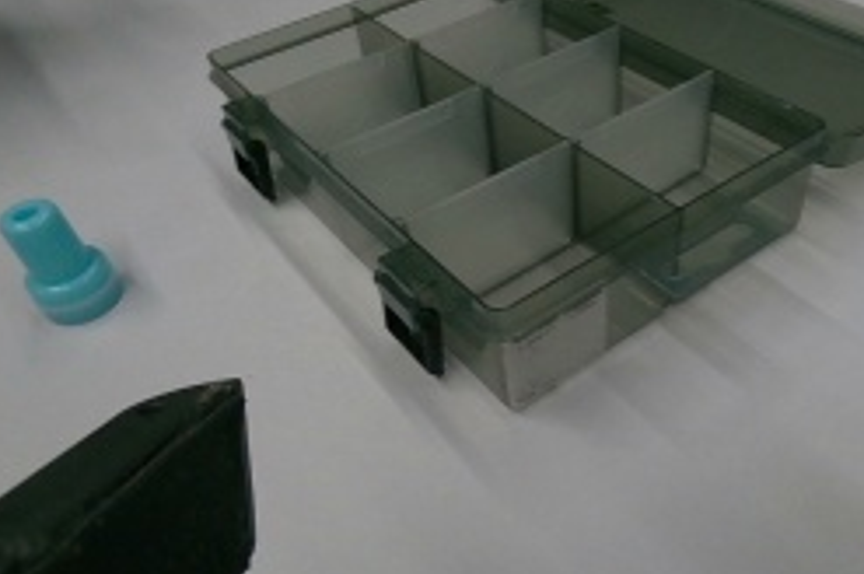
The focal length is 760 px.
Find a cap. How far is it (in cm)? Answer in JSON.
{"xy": [61, 260], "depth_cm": 24.4}
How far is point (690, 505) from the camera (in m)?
0.195
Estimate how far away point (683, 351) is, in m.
0.232
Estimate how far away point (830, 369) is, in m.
0.224
